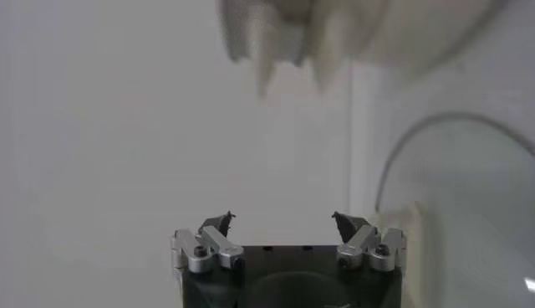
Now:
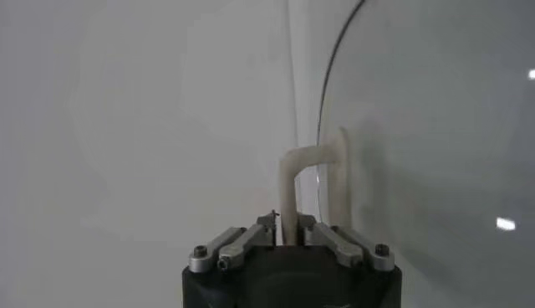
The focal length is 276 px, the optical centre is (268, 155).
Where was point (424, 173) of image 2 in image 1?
[464, 228]
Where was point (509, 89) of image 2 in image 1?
[514, 186]
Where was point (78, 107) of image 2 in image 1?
[180, 151]
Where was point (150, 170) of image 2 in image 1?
[226, 206]
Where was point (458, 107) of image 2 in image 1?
[486, 190]
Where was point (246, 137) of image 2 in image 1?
[303, 187]
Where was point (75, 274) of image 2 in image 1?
[153, 286]
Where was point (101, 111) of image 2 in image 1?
[197, 156]
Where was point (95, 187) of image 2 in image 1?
[182, 214]
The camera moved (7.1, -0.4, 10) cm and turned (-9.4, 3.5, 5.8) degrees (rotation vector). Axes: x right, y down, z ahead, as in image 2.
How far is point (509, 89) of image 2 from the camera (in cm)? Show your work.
Match in image 1: (514, 186)
Lens distortion: small
With the camera's turn undone = (514, 186) rotated by (9.4, -3.5, -5.8) degrees = (485, 117)
Shift in y = 117 - 89 = 28 px
Pixels from centre = 117 - 155 = -38 px
Depth = (focal length · move down - pixels from centre · move ahead) / shift = (276 · (-0.4) - (-38) · 10) / 28 = (-110.4 - (-380)) / 28 = 269.6 / 28 = 9.6 cm
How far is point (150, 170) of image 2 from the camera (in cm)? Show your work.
Match in image 1: (226, 206)
Lens distortion: small
With the camera's turn undone = (226, 206) rotated by (9.4, -3.5, -5.8) degrees = (213, 165)
Shift in x = 213 - 150 = 63 px
Pixels from centre = 213 - 268 = -55 px
Depth = (focal length · move right - pixels from centre · move ahead) / shift = (276 · 7.1 - (-55) · 10) / 63 = (1959.6 - (-550)) / 63 = 2509.6 / 63 = 39.8 cm
